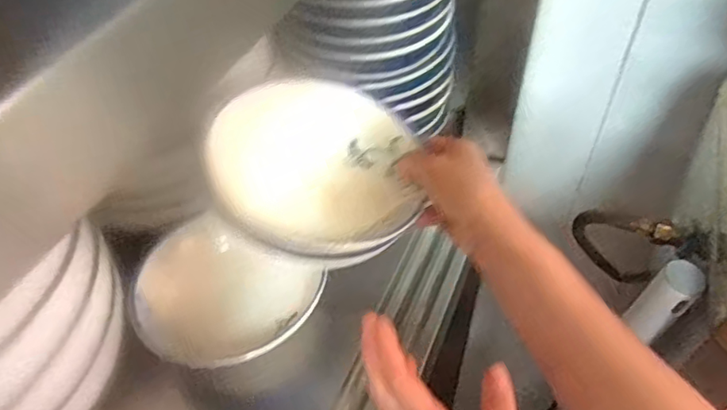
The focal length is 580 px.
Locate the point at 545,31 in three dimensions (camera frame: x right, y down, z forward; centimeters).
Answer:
(21.1, -20.1, 67.2)

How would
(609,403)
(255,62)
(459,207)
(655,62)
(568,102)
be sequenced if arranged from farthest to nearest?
(568,102) > (655,62) > (255,62) > (459,207) > (609,403)

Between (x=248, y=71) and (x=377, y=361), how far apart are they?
0.30 m

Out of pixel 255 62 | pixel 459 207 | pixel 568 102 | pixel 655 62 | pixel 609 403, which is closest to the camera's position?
pixel 609 403

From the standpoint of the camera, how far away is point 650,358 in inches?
14.12

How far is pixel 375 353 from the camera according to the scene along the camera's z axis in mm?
376

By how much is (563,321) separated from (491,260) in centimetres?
6.0

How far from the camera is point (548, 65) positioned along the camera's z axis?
0.70 metres

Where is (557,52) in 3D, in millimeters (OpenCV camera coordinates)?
(229, -179, 685)

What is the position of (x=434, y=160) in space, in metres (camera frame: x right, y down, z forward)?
(0.052, -0.032, 0.422)

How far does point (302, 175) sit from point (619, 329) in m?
0.27

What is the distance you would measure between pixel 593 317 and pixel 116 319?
1.174 feet

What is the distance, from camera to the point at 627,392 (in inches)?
13.93

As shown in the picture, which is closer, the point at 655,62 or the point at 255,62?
the point at 255,62

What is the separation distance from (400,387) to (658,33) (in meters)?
0.48

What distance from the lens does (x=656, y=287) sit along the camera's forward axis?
16.77 inches

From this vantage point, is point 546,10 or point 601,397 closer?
point 601,397

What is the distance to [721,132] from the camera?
0.49 metres

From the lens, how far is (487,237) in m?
0.40

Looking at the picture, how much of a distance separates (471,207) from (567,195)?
448 mm

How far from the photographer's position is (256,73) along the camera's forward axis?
54.1cm

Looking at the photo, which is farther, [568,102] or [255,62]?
[568,102]

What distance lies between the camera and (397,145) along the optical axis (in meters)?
0.48
